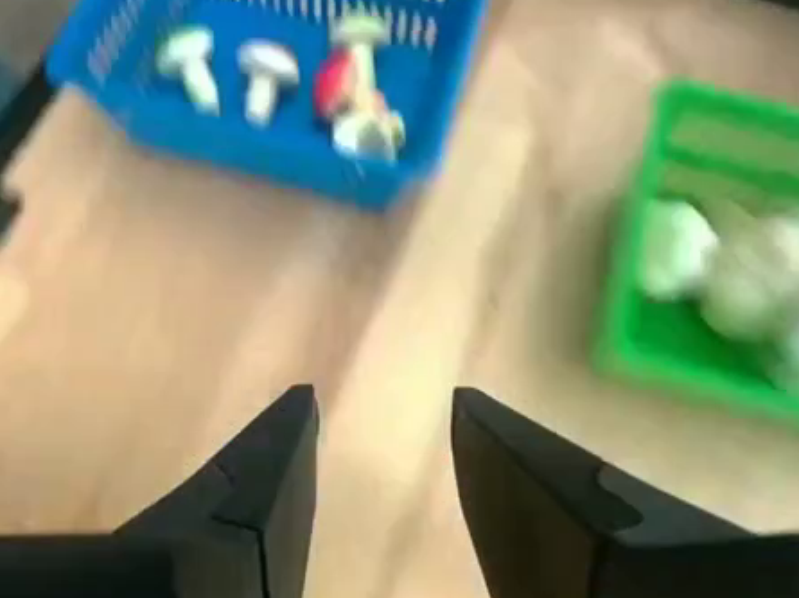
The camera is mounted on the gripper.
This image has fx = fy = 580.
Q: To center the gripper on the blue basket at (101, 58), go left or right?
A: left
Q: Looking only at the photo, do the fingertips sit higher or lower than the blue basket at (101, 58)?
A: lower
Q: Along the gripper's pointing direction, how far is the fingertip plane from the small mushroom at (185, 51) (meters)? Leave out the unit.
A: 0.193
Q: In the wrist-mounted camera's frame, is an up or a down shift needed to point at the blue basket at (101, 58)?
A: up
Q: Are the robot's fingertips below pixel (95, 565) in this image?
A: no
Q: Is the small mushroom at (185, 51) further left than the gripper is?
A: yes
